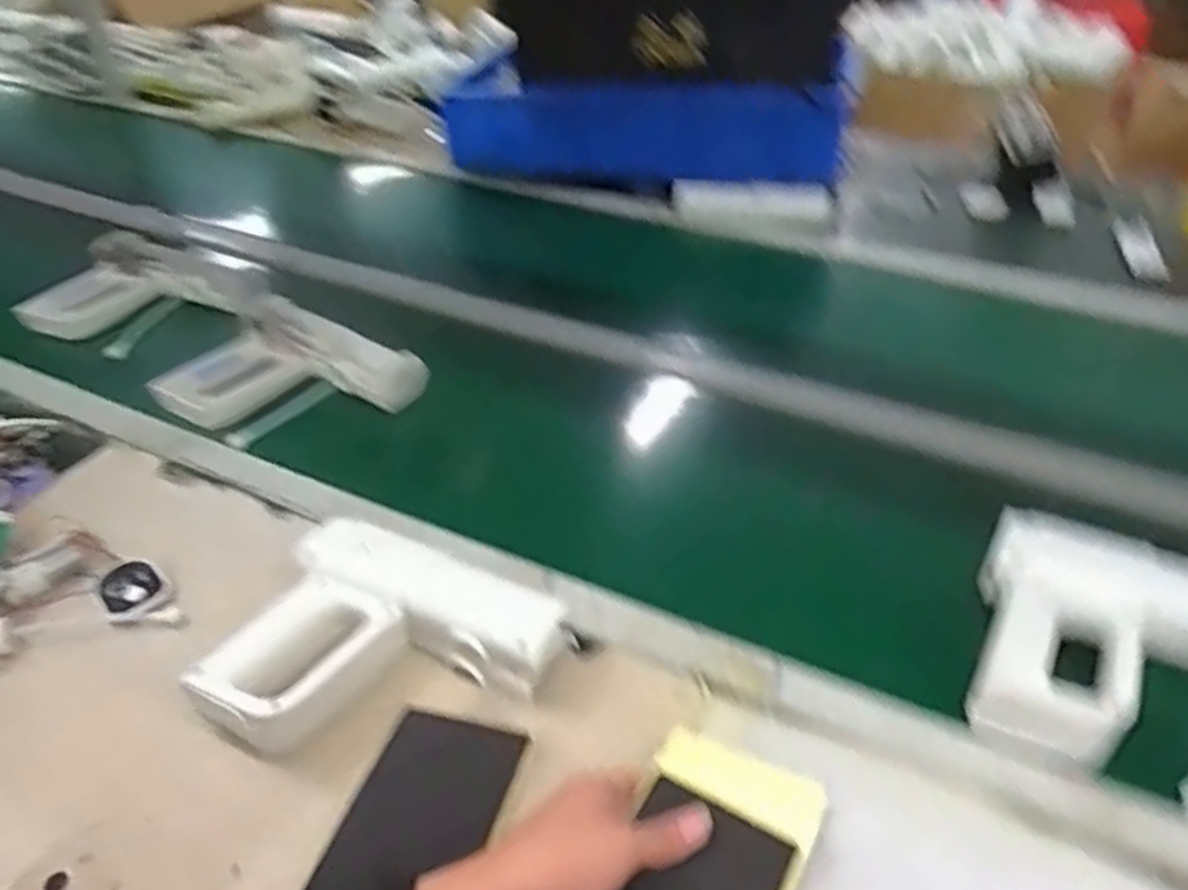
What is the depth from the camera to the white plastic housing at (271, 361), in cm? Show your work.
Opposite edges: (161, 407), (411, 352)
Actual size across the line of sight: about 26.3 cm
Size in pixels = sqrt((411 - 161)^2 + (407 - 352)^2) = 256 px
Focal length: about 890 px
Depth = focal length * actual size / size in pixels = 890 * 26.3 / 256 = 91.4 cm
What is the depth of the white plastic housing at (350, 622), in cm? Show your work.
Opposite edges: (182, 687), (560, 601)
Actual size across the line of sight: about 26.9 cm
Size in pixels = sqrt((560 - 182)^2 + (687 - 601)^2) = 388 px
Depth = focal length * actual size / size in pixels = 890 * 26.9 / 388 = 61.7 cm
